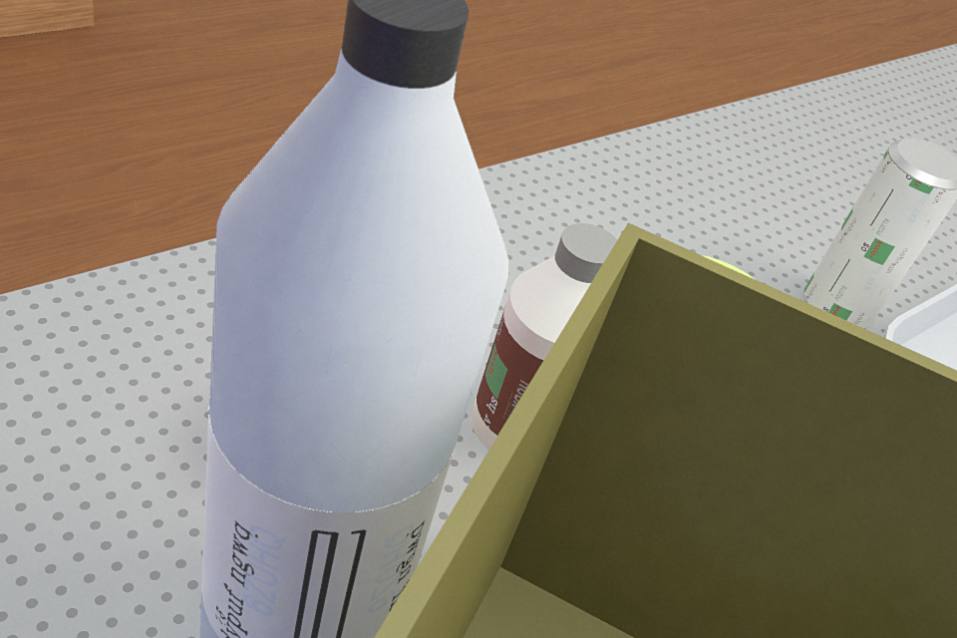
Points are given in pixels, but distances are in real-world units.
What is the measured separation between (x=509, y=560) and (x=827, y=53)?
2.71 meters

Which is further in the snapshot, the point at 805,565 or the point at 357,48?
the point at 805,565

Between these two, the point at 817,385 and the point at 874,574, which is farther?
the point at 874,574

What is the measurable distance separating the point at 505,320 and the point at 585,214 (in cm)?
25.2

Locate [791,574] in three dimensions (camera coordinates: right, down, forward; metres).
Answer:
(0.132, 0.108, 0.412)

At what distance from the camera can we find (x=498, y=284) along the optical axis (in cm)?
28.9

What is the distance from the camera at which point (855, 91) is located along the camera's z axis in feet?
3.25

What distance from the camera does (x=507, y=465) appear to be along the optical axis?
26.4 centimetres

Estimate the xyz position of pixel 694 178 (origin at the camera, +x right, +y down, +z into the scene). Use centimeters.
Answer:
(17.7, -11.5, 80.5)

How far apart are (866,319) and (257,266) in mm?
542

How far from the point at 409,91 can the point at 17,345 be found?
1.243ft

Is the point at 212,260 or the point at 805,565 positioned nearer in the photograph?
the point at 805,565

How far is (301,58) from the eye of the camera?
2.20 m

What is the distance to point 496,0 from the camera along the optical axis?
262.7 centimetres

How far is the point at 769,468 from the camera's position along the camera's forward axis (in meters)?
0.38

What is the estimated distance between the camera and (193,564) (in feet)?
1.52

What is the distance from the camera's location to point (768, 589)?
423 millimetres

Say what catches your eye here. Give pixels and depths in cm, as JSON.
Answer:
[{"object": "can", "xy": [884, 230], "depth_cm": 64.1}]
